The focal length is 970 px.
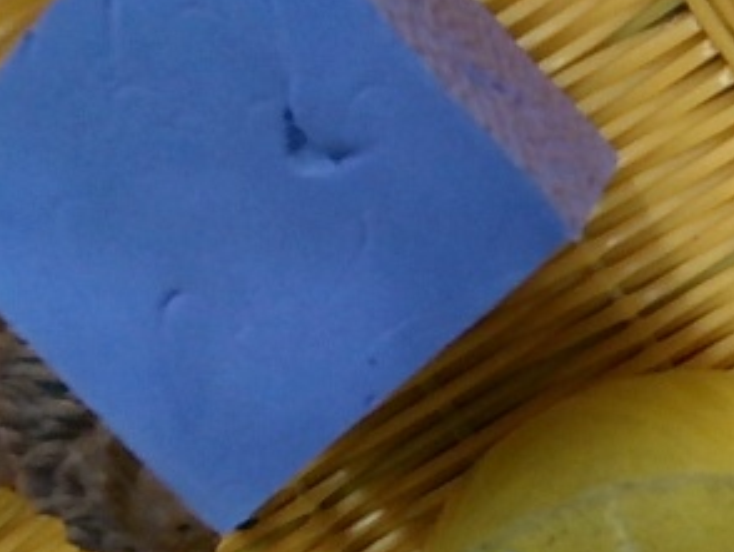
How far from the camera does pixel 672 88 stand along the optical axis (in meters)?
0.155

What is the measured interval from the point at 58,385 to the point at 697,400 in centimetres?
9.6

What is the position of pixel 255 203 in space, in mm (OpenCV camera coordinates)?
(-13, -9, 119)

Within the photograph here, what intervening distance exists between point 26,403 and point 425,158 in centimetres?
7.8

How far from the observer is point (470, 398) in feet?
0.574

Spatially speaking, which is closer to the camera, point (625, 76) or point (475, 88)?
point (475, 88)

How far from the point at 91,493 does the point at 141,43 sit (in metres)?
0.073

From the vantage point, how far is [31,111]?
4.85 inches

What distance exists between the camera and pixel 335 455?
0.183 metres

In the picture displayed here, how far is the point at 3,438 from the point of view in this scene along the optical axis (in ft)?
0.525

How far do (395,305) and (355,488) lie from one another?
0.076m

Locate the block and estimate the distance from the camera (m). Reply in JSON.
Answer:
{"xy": [253, 186], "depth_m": 0.118}

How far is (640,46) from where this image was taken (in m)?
0.155

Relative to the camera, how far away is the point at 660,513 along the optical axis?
0.116 meters

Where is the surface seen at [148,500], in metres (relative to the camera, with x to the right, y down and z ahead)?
(-0.033, 0.035, 0.157)

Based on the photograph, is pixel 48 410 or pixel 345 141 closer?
pixel 345 141

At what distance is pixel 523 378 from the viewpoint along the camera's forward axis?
17.2cm
